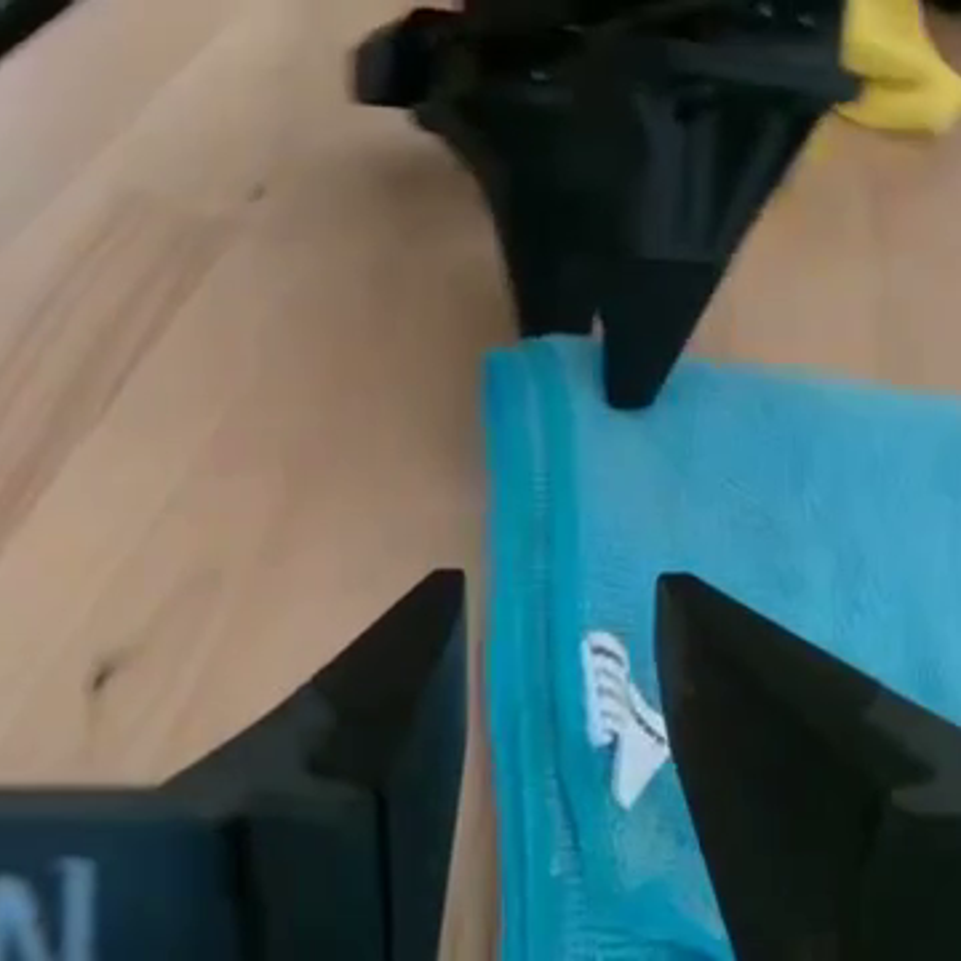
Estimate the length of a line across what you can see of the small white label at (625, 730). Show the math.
Real size ≈ 3.0 cm
Opposite edges: (584, 638), (650, 784)
Apparent size = √((650 - 584)² + (784 - 638)²) = 160 px
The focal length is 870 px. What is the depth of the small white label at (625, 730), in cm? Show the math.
Distance from the camera = focal length × real size / apparent size = 870 × 3.0 / 160 = 16.3 cm
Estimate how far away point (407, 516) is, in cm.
19.4
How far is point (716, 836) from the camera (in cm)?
8.2
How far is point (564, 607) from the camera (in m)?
0.18
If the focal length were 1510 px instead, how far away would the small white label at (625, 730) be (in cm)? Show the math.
Distance from the camera = focal length × real size / apparent size = 1510 × 3.0 / 160 = 28.3 cm
